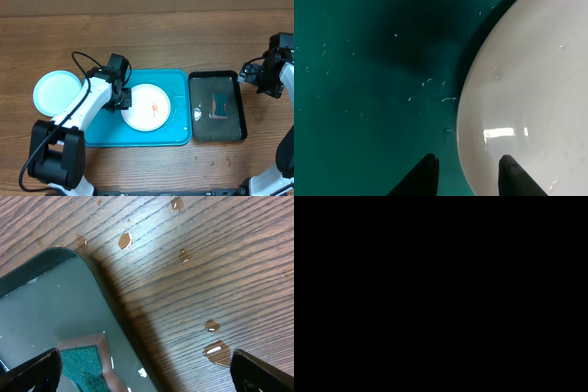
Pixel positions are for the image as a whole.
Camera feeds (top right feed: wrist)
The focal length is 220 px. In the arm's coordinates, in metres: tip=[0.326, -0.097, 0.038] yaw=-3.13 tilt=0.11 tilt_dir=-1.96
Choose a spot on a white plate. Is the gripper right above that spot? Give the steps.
White plate: at (577, 65)
Spot straight below the gripper: (465, 120)
Error right in the image ≈ 0.063 m
Error up in the image ≈ 0.033 m
Image right, in the arm's axes = (cos(yaw), sin(yaw)) = (cos(-3.13), sin(-3.13)) = (-1.000, -0.012)
Image up, in the arm's axes = (-sin(yaw), cos(yaw)) = (0.012, -1.000)
Move = error right · image right + error up · image up = 0.063 · (-1.000, -0.012) + 0.033 · (0.012, -1.000) = (-0.063, -0.034) m
Goal = tip + move = (0.326, -0.097) + (-0.063, -0.034) = (0.263, -0.131) m
Length of the move = √((-0.063)² + (-0.034)²) = 0.072 m
Lined up (within 0.02 m)? 0.072 ≥ 0.02, so no
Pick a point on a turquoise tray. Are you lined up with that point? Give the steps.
Turquoise tray: at (332, 65)
Spot straight below the gripper: (465, 120)
Error right in the image ≈ -0.074 m
Error up in the image ≈ 0.033 m
Image right, in the arm's axes = (cos(yaw), sin(yaw)) = (cos(-3.13), sin(-3.13)) = (-1.000, -0.012)
Image up, in the arm's axes = (-sin(yaw), cos(yaw)) = (0.012, -1.000)
Move = error right · image right + error up · image up = -0.074 · (-1.000, -0.012) + 0.033 · (0.012, -1.000) = (0.074, -0.032) m
Goal = tip + move = (0.326, -0.097) + (0.074, -0.032) = (0.400, -0.129) m
Length of the move = √(0.074² + (-0.032)²) = 0.081 m
Lined up (within 0.02 m)? 0.081 ≥ 0.02, so no
